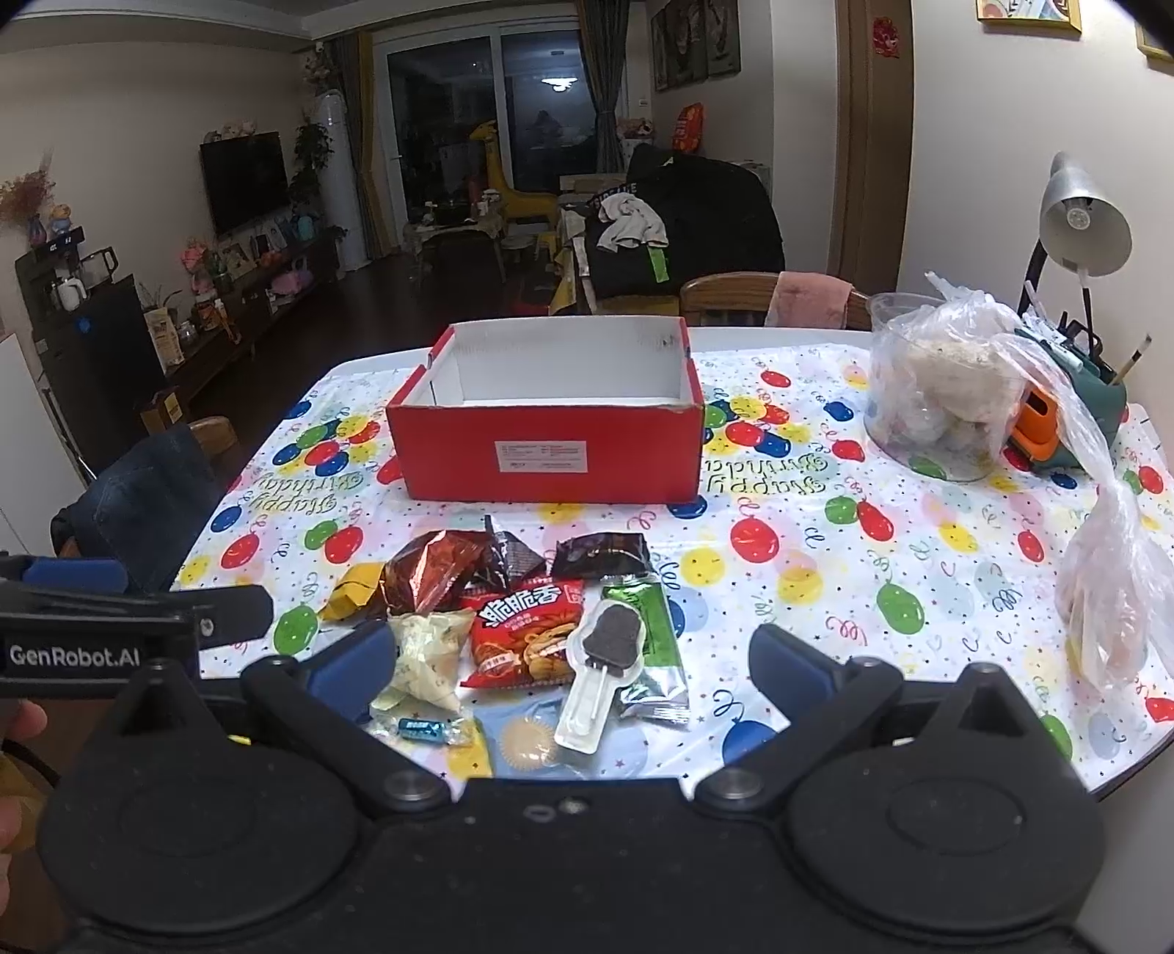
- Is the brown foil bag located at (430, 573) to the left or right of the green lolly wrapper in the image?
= left
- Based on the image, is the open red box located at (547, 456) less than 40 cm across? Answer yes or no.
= yes
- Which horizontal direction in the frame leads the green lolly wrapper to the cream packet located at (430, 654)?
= left
